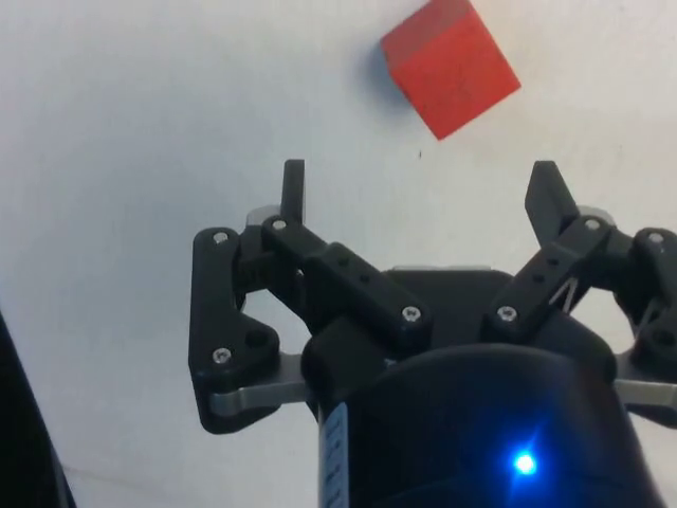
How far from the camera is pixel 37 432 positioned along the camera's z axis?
22.20 inches

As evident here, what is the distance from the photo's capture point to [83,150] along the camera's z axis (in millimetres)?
400

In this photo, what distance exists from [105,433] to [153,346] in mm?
120

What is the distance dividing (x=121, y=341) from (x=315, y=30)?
0.282m

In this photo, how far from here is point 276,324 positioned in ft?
1.613

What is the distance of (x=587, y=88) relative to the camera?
0.382 meters

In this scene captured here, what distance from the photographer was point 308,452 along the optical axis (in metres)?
0.591

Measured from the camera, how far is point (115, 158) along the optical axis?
1.323 ft

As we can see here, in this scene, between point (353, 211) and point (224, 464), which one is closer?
point (353, 211)

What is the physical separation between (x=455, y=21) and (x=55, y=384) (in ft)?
1.376

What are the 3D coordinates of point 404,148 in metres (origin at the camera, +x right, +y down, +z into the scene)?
(0.040, -0.073, 0.403)

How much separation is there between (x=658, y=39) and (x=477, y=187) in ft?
0.427

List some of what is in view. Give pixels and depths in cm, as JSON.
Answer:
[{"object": "cube", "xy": [450, 65], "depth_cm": 31.6}]

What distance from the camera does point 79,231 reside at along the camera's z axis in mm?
436

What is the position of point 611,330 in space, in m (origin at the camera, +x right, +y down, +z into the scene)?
(0.211, 0.051, 0.504)

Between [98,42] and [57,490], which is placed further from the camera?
[57,490]

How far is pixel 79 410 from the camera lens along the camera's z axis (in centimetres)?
54.7

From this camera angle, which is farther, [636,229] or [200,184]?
[636,229]
